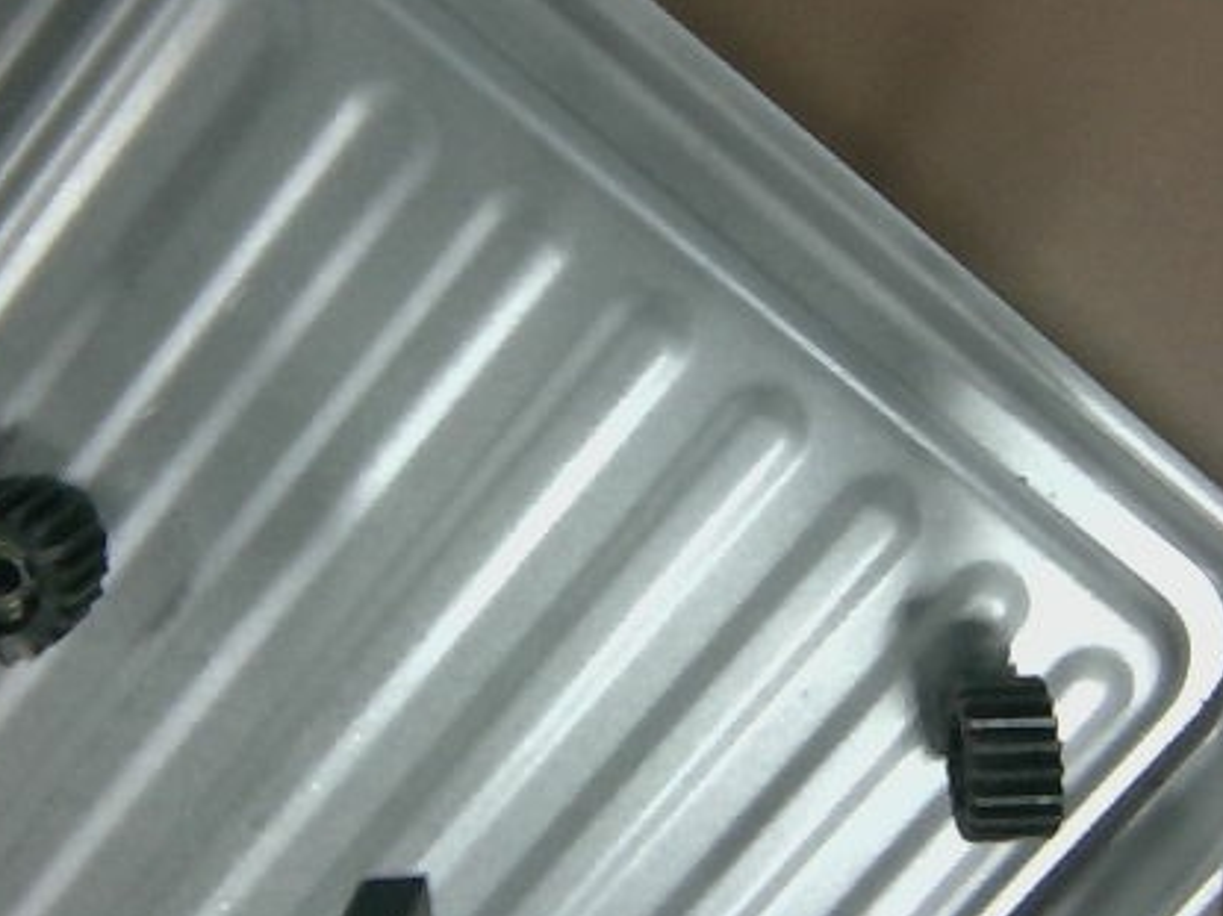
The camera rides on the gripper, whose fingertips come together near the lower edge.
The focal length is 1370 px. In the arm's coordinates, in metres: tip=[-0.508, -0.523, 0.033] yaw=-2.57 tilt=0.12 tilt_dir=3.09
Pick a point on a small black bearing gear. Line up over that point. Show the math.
Small black bearing gear: at (1, 569)
Spot straight below the gripper: (753, 695)
Gap right in the image ≈ -0.113 m
Gap up in the image ≈ 0.029 m
Image right, in the arm's axes = (cos(yaw), sin(yaw)) = (cos(-2.57), sin(-2.57)) = (-0.841, -0.541)
Image up, in the arm's axes = (-sin(yaw), cos(yaw)) = (0.541, -0.841)
Move = gap right × image right + gap up × image up = -0.113 × (-0.841, -0.541) + 0.029 × (0.541, -0.841) = (0.111, 0.037) m
Target = tip + move = (-0.508, -0.523) + (0.111, 0.037) = (-0.397, -0.486) m
Length of the move = √(0.111² + 0.037²) = 0.117 m
Already lined up (within 0.02 m)? 0.117 ≥ 0.02, so no
